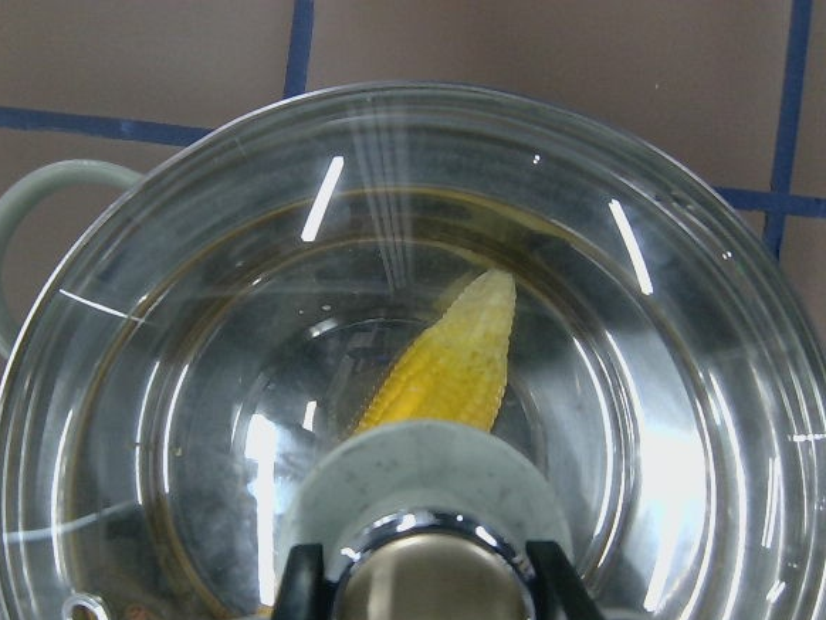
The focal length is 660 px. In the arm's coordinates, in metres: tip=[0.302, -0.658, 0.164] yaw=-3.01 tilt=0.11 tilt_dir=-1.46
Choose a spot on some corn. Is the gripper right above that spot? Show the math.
Corn: at (449, 376)
Spot straight below the gripper: (424, 582)
Error right in the image ≈ 0.014 m
Error up in the image ≈ 0.048 m
Image right, in the arm's axes = (cos(yaw), sin(yaw)) = (cos(-3.01), sin(-3.01)) = (-0.991, -0.131)
Image up, in the arm's axes = (-sin(yaw), cos(yaw)) = (0.131, -0.991)
Move = error right · image right + error up · image up = 0.014 · (-0.991, -0.131) + 0.048 · (0.131, -0.991) = (-0.008, -0.049) m
Target = tip + move = (0.302, -0.658) + (-0.008, -0.049) = (0.294, -0.707) m
Length of the move = √((-0.008)² + (-0.049)²) = 0.050 m
Lined up (within 0.02 m)? 0.050 ≥ 0.02, so no
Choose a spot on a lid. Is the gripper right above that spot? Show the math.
Lid: at (216, 336)
Spot straight below the gripper: (424, 582)
Error right in the image ≈ -0.071 m
Error up in the image ≈ 0.063 m
Image right, in the arm's axes = (cos(yaw), sin(yaw)) = (cos(-3.01), sin(-3.01)) = (-0.991, -0.131)
Image up, in the arm's axes = (-sin(yaw), cos(yaw)) = (0.131, -0.991)
Move = error right · image right + error up · image up = -0.071 · (-0.991, -0.131) + 0.063 · (0.131, -0.991) = (0.079, -0.053) m
Target = tip + move = (0.302, -0.658) + (0.079, -0.053) = (0.381, -0.711) m
Length of the move = √(0.079² + (-0.053)²) = 0.095 m
Lined up (within 0.02 m)? 0.095 ≥ 0.02, so no
